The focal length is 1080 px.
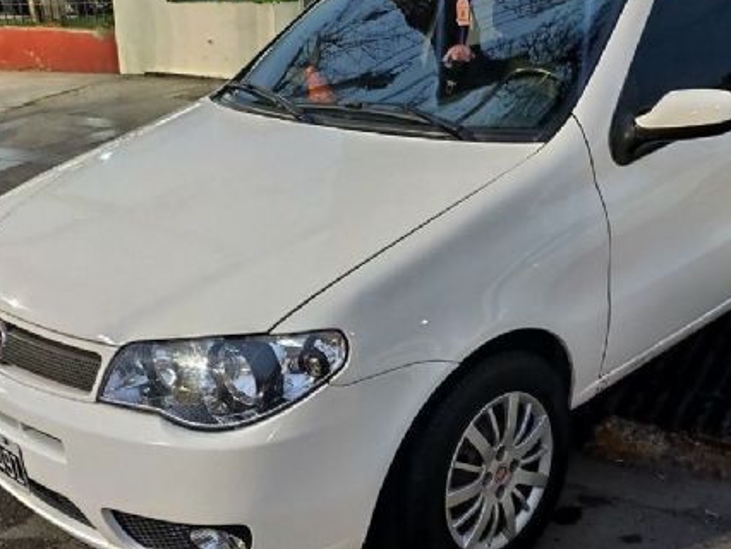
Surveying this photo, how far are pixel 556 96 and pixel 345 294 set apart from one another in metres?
1.06

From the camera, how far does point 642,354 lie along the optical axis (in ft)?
11.1

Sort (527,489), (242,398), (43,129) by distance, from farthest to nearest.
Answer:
(43,129), (527,489), (242,398)

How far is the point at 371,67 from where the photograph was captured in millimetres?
3701

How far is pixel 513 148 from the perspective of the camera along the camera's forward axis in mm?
3048

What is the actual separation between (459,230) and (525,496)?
848 mm

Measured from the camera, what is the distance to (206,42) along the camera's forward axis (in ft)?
36.1

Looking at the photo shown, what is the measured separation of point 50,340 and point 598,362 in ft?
5.06

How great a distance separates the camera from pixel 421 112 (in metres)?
3.37

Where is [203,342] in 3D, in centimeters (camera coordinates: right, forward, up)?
(-38, 255, -16)

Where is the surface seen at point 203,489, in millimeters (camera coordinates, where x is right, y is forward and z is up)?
(-371, 2514, -495)

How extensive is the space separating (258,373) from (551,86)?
1349 millimetres

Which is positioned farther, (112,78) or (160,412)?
(112,78)

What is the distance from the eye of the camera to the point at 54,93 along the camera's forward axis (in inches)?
428

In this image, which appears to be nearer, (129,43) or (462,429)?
(462,429)

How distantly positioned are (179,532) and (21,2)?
449 inches

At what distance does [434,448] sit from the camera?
2692mm

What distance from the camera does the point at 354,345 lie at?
2.52 meters

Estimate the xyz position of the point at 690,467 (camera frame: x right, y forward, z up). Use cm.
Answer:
(111, 364, -66)

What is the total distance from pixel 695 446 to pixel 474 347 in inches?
55.5

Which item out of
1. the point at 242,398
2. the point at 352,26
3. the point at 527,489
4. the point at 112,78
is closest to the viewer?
the point at 242,398

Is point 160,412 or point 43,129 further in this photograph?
point 43,129

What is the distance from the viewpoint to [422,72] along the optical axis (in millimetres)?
3569
